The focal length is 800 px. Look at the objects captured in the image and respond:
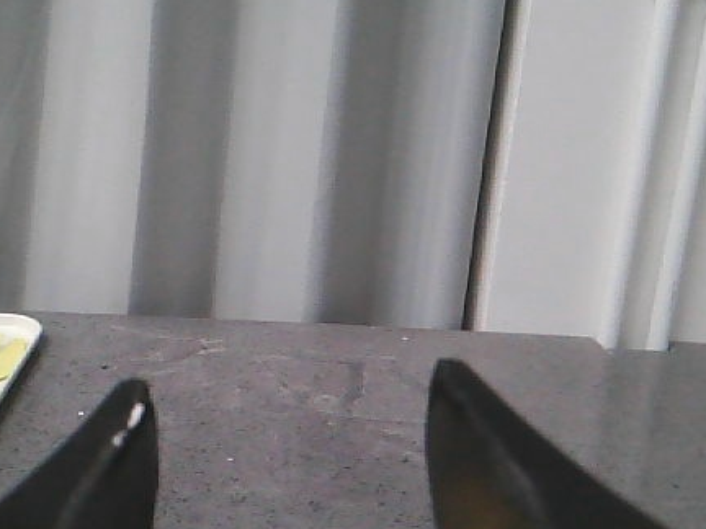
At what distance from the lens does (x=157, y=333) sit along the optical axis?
71.4cm

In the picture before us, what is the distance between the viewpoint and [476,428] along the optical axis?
0.10 meters

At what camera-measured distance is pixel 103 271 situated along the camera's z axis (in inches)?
30.21

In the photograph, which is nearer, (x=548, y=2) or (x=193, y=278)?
(x=548, y=2)

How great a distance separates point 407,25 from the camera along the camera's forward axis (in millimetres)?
745

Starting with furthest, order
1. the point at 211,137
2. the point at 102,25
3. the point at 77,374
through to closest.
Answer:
the point at 211,137 → the point at 102,25 → the point at 77,374

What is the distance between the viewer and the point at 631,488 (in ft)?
1.82

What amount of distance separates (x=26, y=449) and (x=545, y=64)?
53.6 centimetres

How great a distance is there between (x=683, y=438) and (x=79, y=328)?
49.7 cm

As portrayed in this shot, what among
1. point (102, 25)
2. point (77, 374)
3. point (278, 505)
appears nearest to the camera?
point (278, 505)

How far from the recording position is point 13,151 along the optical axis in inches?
29.67

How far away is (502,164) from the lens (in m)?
0.76

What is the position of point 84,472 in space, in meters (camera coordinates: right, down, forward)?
(-0.029, 0.022, 0.085)

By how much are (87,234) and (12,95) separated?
150 mm

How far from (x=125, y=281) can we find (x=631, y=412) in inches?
18.02

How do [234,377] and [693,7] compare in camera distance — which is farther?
[693,7]

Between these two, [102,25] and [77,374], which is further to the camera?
[102,25]

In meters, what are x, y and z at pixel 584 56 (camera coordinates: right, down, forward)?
(0.208, -0.189, 0.741)

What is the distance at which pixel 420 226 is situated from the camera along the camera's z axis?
78.7cm

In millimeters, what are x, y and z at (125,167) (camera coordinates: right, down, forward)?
(-213, -90, 733)

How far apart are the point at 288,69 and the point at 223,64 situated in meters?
0.06

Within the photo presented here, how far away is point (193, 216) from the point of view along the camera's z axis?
0.78 m

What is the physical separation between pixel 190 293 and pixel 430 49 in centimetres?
33.2
